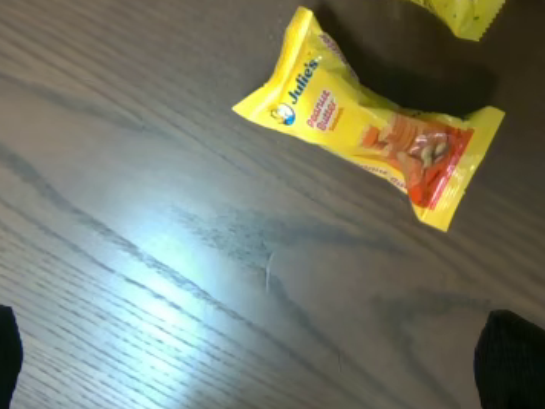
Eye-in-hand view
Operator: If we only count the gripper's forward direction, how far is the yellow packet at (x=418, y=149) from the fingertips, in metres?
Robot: approximately 0.137 m
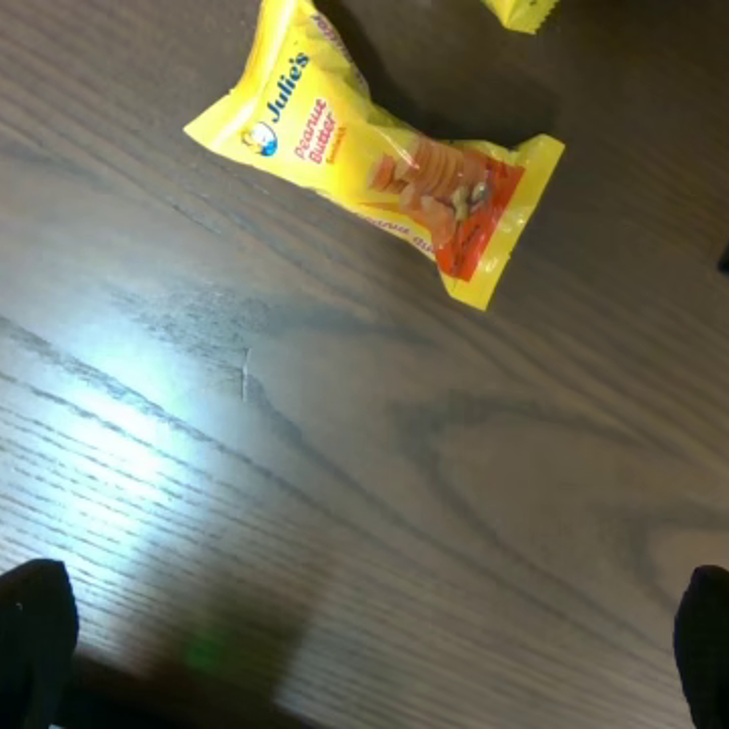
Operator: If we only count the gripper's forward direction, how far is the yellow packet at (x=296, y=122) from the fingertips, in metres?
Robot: approximately 0.157 m
